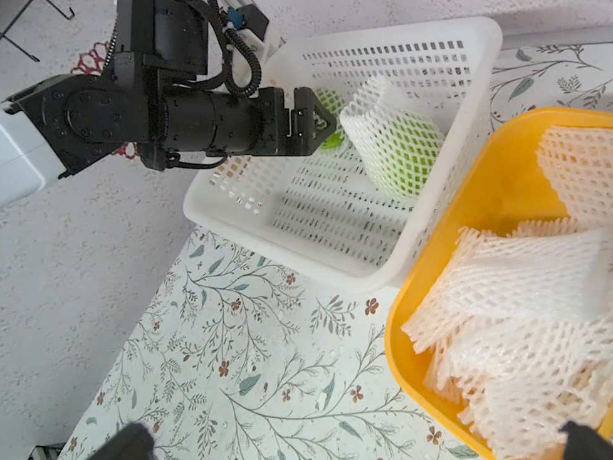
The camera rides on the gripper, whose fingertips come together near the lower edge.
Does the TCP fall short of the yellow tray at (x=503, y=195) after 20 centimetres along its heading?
Yes.

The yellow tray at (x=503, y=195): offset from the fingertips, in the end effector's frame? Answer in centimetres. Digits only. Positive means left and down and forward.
[-13.2, 7.4, 29.6]

